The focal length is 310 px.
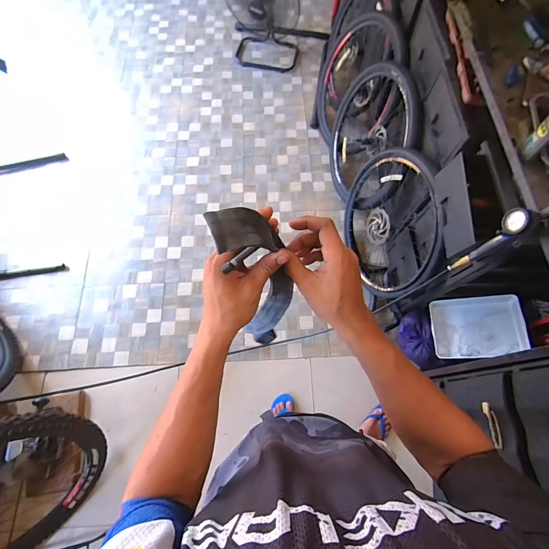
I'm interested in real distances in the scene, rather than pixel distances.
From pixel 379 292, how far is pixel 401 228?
30.9cm

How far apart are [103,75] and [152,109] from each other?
41.6cm

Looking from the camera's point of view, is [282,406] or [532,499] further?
[282,406]

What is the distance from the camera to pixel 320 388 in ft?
4.66

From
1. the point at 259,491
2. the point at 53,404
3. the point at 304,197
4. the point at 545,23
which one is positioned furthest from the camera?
the point at 304,197

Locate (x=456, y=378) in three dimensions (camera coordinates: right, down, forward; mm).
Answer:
(689, 393, 1162)

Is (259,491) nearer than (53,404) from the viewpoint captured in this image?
Yes

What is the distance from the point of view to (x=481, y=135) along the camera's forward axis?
38.01 inches

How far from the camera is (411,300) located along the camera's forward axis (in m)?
1.39

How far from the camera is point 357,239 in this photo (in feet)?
5.48

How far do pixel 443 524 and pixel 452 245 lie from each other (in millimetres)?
901

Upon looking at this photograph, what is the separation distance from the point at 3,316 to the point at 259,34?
2.30m

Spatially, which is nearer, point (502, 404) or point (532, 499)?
point (532, 499)

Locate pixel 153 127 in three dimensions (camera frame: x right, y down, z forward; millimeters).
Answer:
(-742, -901, 1981)

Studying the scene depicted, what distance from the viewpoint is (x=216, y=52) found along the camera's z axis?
2.23m

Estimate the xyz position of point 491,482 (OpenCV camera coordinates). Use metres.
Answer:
(0.218, 0.210, 0.306)

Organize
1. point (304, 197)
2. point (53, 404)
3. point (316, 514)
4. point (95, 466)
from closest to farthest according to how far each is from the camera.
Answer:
1. point (316, 514)
2. point (95, 466)
3. point (53, 404)
4. point (304, 197)

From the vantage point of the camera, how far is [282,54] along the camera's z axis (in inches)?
87.73

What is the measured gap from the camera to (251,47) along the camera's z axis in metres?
2.25

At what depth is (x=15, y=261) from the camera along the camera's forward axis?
65.57 inches

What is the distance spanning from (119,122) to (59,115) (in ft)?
1.14

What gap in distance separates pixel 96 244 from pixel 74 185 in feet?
1.42

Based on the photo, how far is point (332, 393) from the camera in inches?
55.17
